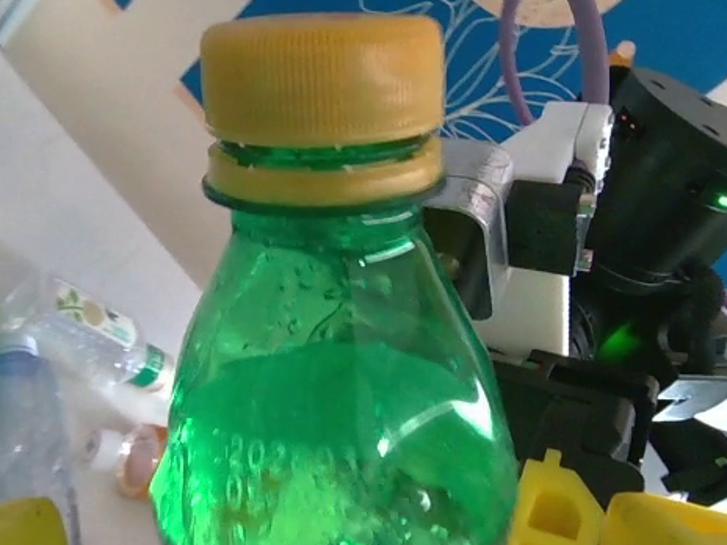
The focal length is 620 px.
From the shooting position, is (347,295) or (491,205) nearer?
(347,295)

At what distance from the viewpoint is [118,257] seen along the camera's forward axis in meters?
0.66

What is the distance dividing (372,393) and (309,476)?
1.3cm

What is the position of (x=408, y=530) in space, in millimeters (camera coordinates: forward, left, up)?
(76, -6, -32)

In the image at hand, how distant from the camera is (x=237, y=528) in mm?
75

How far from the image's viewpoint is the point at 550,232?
147 mm

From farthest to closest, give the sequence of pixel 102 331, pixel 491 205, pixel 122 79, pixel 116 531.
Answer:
pixel 122 79, pixel 102 331, pixel 116 531, pixel 491 205

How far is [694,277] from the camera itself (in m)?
0.24

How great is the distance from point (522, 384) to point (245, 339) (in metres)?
0.11

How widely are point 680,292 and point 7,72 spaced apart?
2.501 feet

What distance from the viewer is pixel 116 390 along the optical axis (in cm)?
52.9

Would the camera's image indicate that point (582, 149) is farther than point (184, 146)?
No

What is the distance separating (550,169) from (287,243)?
9.1cm

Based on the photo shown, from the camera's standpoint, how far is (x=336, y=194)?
0.07 m

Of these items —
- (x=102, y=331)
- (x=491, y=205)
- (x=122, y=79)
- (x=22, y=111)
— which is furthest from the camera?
(x=122, y=79)

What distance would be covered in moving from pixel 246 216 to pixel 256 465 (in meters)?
0.03

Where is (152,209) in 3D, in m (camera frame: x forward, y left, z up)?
(0.824, 0.287, 0.086)

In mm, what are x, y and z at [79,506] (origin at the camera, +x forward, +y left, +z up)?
(434, 210, -173)

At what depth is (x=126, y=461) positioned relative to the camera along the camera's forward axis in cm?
47.6

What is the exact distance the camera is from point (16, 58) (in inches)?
32.10

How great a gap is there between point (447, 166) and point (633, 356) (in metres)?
0.15

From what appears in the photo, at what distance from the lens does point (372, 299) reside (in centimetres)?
7.6

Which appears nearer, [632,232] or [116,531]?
[632,232]
